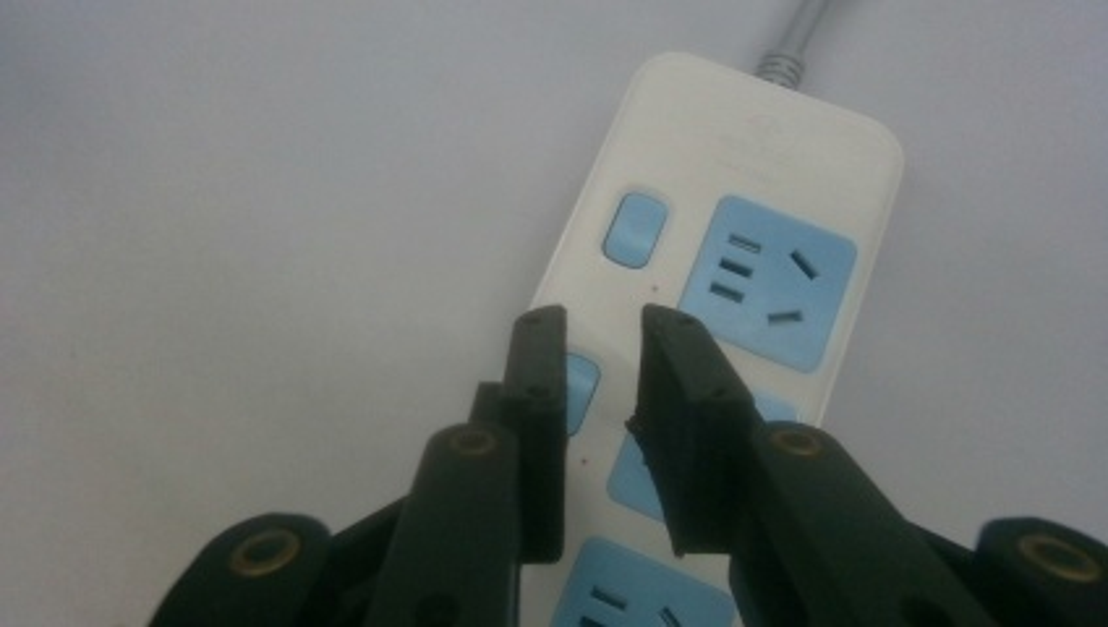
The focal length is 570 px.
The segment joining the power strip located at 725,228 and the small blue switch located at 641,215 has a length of 2.0 centimeters.
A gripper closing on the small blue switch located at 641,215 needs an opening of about 1.1 centimeters.
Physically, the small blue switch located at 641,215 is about 1.8 centimeters in length.
